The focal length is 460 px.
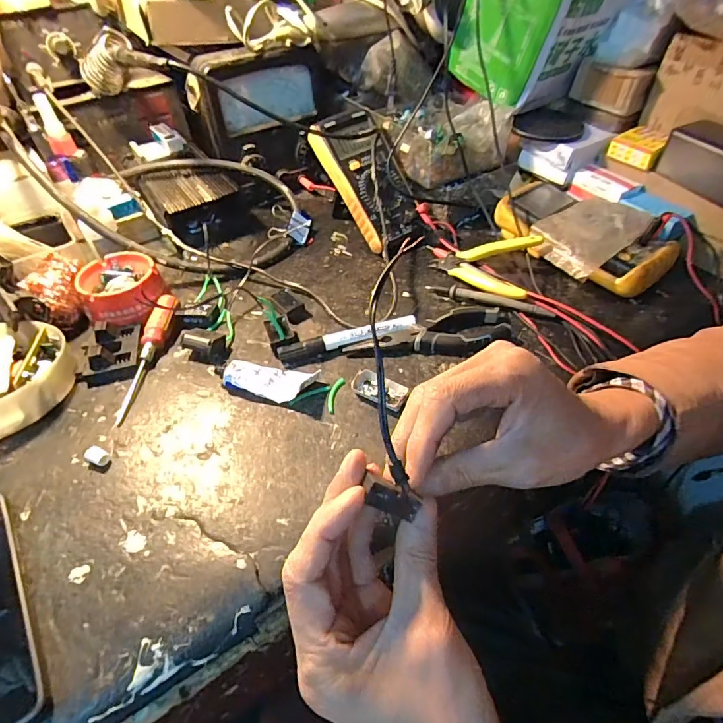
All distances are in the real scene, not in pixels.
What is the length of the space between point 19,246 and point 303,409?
360 mm

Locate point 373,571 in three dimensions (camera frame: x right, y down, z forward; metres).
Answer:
(0.007, 0.122, 0.266)

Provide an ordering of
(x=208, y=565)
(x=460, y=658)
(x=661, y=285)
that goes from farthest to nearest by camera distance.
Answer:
(x=661, y=285)
(x=208, y=565)
(x=460, y=658)

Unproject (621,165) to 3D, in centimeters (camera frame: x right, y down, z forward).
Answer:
(31.2, -23.5, 55.0)

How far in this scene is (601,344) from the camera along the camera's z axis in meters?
0.437

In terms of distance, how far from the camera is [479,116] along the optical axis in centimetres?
57.6

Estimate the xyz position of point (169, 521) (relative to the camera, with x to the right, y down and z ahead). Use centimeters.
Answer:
(-13.9, 11.6, 33.1)

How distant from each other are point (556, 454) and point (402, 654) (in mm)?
130

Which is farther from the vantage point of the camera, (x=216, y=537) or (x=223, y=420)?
(x=223, y=420)

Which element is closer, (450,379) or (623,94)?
(450,379)

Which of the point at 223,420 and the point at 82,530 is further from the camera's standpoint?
the point at 223,420

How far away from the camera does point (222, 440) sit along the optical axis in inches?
14.92

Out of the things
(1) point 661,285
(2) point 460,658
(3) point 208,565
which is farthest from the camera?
(1) point 661,285

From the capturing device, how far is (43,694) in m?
0.258

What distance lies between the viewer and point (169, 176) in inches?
23.49

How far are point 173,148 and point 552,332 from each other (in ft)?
1.782

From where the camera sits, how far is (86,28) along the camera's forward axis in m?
0.578

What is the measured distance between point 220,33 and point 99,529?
571 millimetres

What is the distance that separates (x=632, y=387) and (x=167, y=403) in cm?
37.2

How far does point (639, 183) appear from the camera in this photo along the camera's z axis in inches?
21.40

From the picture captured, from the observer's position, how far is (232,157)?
0.615 meters

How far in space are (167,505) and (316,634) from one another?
0.182 m

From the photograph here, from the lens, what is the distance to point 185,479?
355 millimetres
